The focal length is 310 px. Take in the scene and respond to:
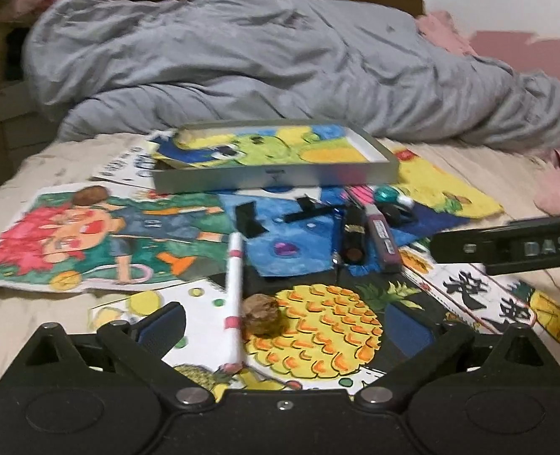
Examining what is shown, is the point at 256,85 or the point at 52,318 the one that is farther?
the point at 256,85

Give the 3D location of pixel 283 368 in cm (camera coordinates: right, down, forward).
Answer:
(0.2, 9.2, 19.2)

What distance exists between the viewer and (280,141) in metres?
0.589

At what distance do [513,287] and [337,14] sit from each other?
93.9 centimetres

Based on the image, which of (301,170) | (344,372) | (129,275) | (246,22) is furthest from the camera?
(246,22)

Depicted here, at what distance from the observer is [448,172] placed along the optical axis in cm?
49.3

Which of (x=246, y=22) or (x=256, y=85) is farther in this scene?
(x=246, y=22)

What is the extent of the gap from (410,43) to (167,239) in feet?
2.470

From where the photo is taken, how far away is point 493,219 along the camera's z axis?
0.362 meters

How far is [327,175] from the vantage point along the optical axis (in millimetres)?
418

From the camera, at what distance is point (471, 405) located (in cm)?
4.9

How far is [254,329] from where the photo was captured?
0.213m

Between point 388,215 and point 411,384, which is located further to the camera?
point 388,215

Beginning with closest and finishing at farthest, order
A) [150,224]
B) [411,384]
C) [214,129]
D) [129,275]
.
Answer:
[411,384] < [129,275] < [150,224] < [214,129]

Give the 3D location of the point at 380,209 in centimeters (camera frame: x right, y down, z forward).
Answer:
(12.1, -2.2, 36.6)

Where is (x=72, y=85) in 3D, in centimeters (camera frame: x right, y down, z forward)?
(-53.4, -36.3, 61.9)

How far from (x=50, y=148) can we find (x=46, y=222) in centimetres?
43.2

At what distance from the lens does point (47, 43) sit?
1.909 ft

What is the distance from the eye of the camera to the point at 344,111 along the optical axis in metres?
0.620

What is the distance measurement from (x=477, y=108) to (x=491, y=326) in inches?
23.22

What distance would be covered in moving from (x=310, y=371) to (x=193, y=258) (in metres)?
0.160

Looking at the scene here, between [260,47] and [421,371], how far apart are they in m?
0.715

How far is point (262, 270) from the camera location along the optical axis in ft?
0.897
